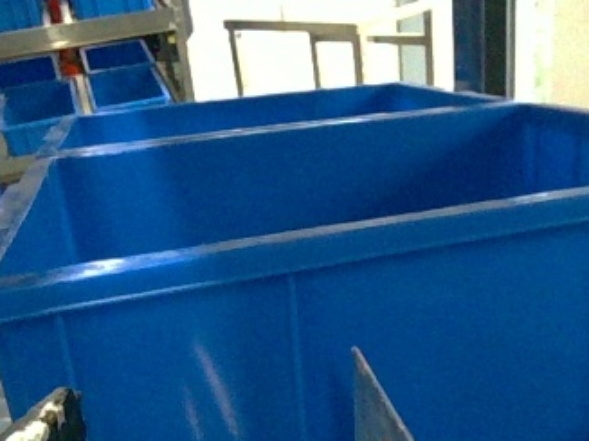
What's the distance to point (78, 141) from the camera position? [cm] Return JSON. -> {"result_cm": 84.2}
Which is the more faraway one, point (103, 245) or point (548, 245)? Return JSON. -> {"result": "point (103, 245)"}
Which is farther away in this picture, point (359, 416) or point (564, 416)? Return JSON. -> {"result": "point (564, 416)"}
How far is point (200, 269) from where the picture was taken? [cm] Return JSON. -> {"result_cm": 30.8}
